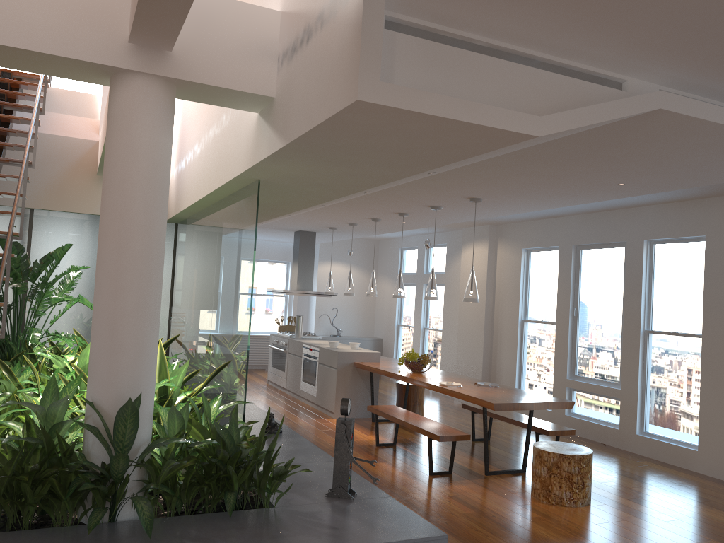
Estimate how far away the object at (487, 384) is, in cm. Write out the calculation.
Edge pixels: (475, 382), (499, 385)
Actual size ≈ 24.7 cm
Size in the image = √((499 - 475)² + (385 - 382)²) = 24 px
Focal length ≈ 630 px
Distance = focal length · actual size / size in the image = 630 · 24.7 / 24 = 648.4 cm
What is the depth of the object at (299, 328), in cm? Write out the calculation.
Edge pixels: (299, 315), (298, 338)
Actual size ≈ 36.3 cm
Size in the image = √((299 - 298)² + (338 - 315)²) = 23 px
Distance = focal length · actual size / size in the image = 630 · 36.3 / 23 = 994.3 cm
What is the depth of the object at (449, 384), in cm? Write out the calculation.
Edge pixels: (439, 383), (461, 384)
Actual size ≈ 22.3 cm
Size in the image = √((461 - 439)² + (384 - 383)²) = 22 px
Distance = focal length · actual size / size in the image = 630 · 22.3 / 22 = 638.6 cm
